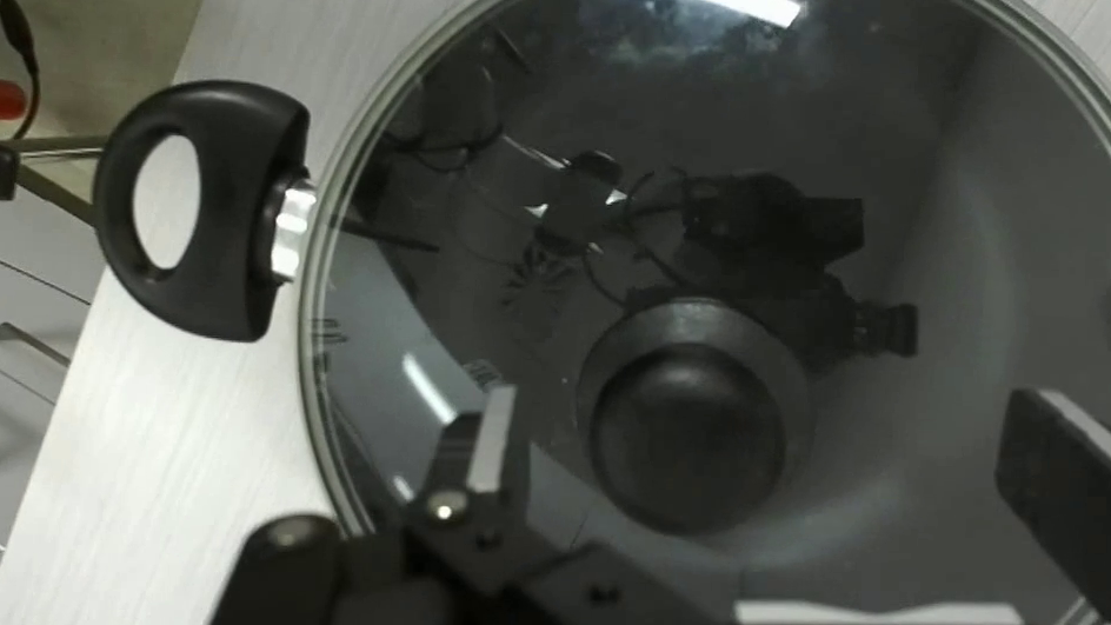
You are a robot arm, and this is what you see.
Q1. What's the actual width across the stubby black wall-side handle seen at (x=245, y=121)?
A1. 5.4 cm wide.

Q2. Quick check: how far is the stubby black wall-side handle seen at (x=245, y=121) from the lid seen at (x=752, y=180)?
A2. approx 15.0 cm

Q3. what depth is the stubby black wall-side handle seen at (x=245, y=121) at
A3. Approximately 25.7 cm.

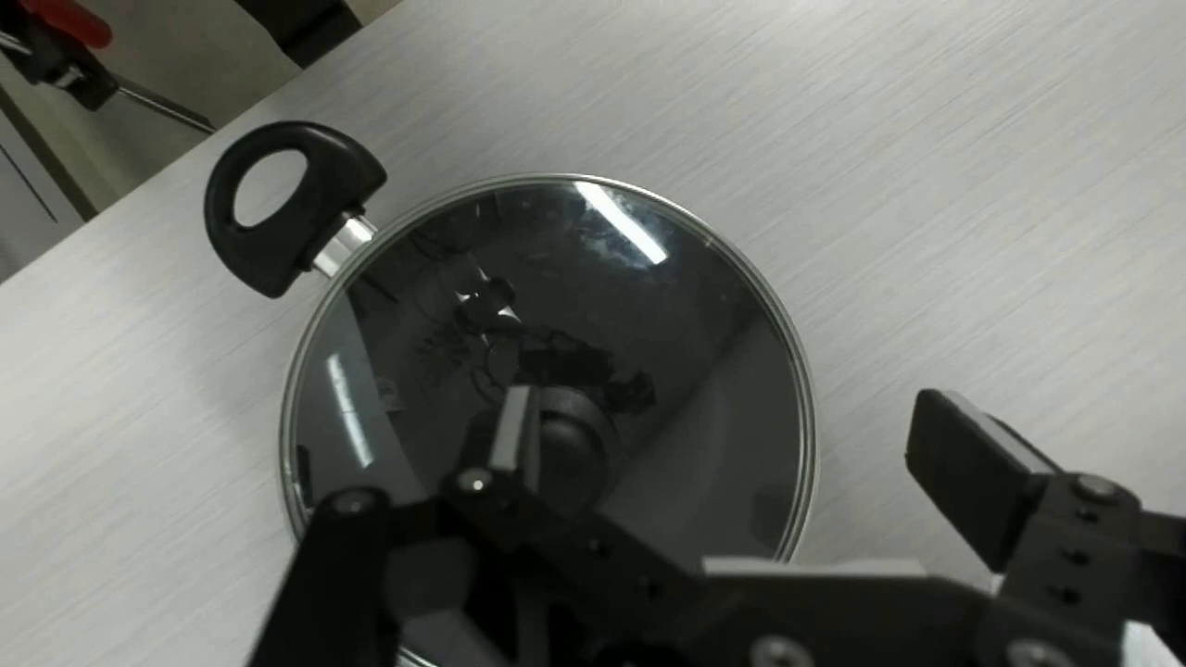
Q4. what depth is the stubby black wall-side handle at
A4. Approximately 30.9 cm.

